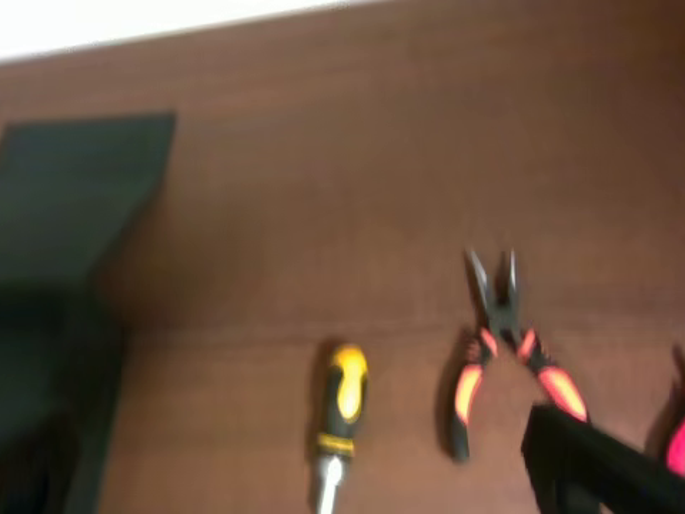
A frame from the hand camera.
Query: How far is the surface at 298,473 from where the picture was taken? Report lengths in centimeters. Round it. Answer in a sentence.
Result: The surface at 298,473 sits 32 centimeters from the camera.
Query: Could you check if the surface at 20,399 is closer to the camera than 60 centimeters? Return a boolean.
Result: True
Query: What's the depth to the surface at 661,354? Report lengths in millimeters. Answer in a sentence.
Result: The surface at 661,354 sits 348 millimeters from the camera.
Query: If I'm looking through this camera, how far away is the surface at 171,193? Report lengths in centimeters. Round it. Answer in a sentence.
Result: The surface at 171,193 appears at a camera distance of 43 centimeters.
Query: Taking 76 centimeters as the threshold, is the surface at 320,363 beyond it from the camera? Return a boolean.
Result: False
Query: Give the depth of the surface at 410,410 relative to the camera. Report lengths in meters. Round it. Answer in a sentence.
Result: The surface at 410,410 lies at roughly 0.33 meters from the camera.
